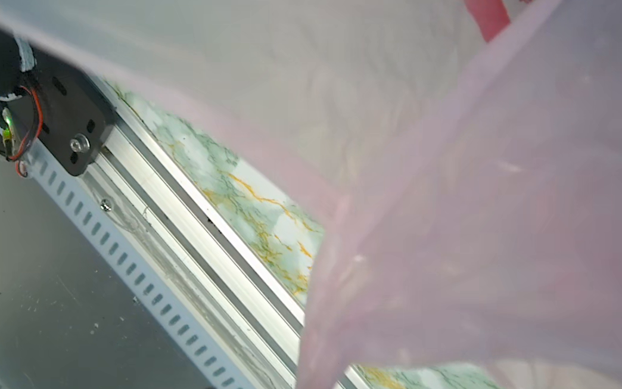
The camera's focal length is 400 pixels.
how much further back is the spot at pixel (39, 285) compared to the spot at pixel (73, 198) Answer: 5.8 cm
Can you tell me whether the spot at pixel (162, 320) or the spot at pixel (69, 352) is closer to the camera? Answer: the spot at pixel (162, 320)
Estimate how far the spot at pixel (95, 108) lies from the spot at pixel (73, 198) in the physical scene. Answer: 9.0 cm
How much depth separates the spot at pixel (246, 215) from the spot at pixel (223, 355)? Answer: 5.0 cm
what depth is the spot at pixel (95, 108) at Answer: 24.6 cm
